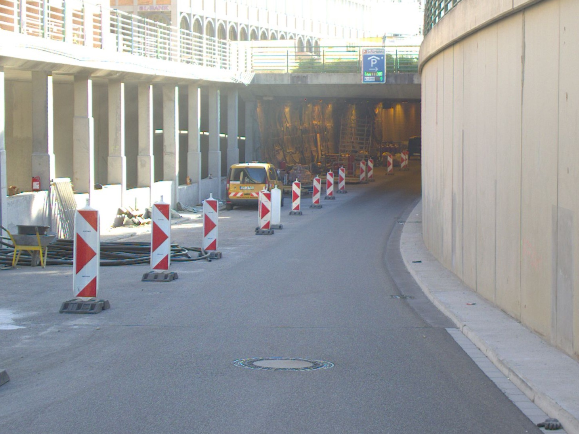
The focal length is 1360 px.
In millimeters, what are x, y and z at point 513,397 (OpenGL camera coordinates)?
(1622, -1303, -9873)

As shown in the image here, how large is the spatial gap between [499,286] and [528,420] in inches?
302

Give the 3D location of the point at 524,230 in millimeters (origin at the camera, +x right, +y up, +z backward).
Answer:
(2483, -140, -14383)

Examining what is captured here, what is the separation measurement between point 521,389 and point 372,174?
61327mm

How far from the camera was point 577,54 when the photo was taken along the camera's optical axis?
11.4 metres

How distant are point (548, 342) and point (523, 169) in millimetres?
2669

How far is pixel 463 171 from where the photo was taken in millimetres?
22027

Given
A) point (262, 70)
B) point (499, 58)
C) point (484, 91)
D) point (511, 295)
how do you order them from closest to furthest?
1. point (511, 295)
2. point (499, 58)
3. point (484, 91)
4. point (262, 70)

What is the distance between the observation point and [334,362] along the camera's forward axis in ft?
38.1

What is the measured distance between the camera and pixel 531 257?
1381cm

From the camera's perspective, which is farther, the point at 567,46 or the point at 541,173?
the point at 541,173

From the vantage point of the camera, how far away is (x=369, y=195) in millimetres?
60857

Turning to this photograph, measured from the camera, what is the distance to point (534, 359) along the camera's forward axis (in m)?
11.3

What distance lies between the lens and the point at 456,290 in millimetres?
18611

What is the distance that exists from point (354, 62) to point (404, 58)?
2444 millimetres

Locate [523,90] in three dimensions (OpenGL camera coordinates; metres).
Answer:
(2.47, 1.33, -14.33)

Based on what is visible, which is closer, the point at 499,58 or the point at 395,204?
the point at 499,58

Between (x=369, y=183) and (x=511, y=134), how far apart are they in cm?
5421

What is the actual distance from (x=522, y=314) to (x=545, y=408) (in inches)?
200

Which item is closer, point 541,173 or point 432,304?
point 541,173

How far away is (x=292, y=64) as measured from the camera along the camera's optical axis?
6875 centimetres

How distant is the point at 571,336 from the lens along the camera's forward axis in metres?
11.7

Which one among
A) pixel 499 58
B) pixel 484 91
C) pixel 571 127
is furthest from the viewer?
pixel 484 91
